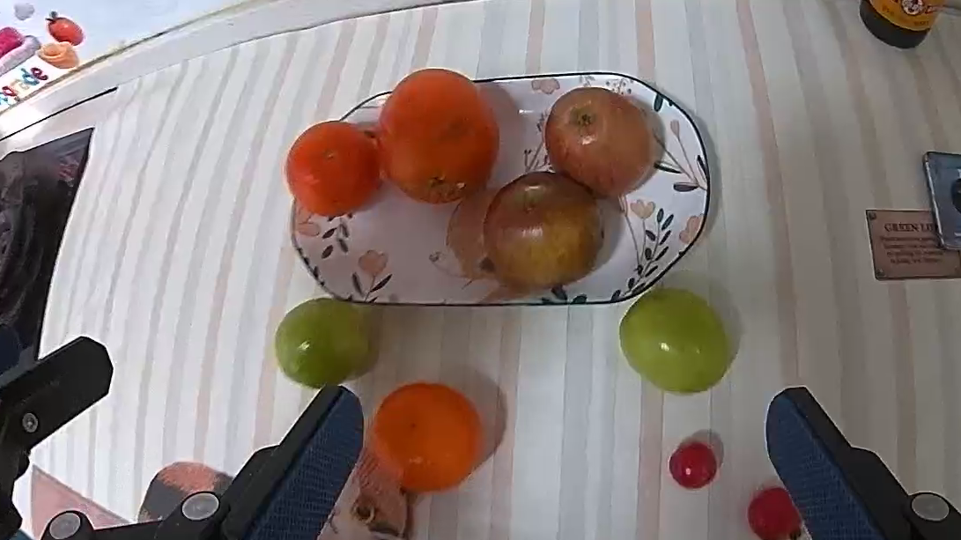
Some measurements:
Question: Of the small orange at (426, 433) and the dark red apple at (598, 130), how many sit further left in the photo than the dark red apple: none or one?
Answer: one

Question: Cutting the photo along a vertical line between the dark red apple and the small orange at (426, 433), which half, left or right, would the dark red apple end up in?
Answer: right

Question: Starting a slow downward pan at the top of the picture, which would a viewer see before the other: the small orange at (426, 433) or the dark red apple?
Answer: the dark red apple

